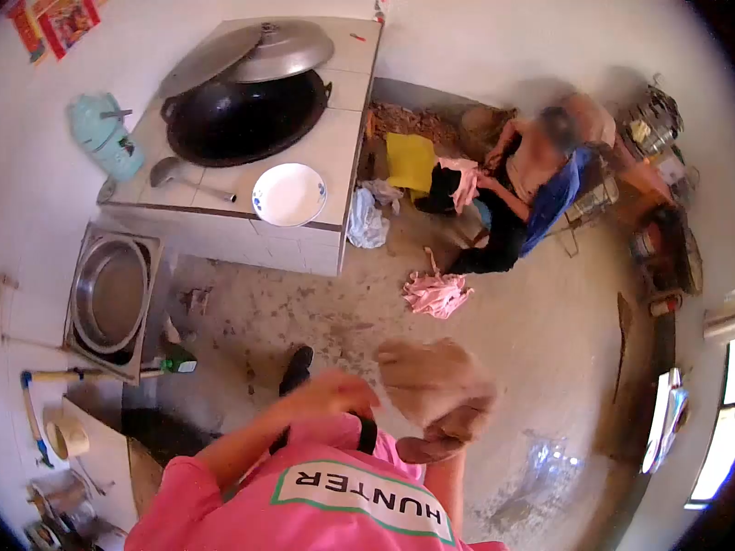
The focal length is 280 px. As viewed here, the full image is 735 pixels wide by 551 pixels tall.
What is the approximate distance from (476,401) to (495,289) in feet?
4.166

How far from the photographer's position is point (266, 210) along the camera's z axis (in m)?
0.672

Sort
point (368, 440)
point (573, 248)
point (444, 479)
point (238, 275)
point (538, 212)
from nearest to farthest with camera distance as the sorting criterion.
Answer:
point (444, 479) → point (368, 440) → point (538, 212) → point (238, 275) → point (573, 248)

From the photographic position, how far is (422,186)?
1.500m

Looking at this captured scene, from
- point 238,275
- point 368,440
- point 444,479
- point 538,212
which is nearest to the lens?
point 444,479

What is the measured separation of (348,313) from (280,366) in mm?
405

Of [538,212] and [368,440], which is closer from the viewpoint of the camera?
[368,440]

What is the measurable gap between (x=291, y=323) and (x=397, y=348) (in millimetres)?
983

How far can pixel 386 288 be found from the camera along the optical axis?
1.335m

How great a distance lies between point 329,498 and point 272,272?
1.179 m

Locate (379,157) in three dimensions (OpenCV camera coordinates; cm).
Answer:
(7.5, -65.8, 148.1)

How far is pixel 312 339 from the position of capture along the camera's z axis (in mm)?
1243

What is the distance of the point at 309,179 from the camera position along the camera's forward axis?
0.704 meters

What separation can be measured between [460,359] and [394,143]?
1.475 metres

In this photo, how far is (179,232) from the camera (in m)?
1.129

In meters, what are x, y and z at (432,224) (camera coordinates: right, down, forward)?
(0.349, -0.272, 1.466)

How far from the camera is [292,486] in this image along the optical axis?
219 mm

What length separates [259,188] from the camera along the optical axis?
68.2cm

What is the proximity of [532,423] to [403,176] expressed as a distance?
1574 millimetres

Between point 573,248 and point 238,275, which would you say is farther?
point 573,248

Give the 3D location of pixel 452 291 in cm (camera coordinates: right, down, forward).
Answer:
(41.2, 7.9, 133.0)

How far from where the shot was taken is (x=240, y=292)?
1.257 m
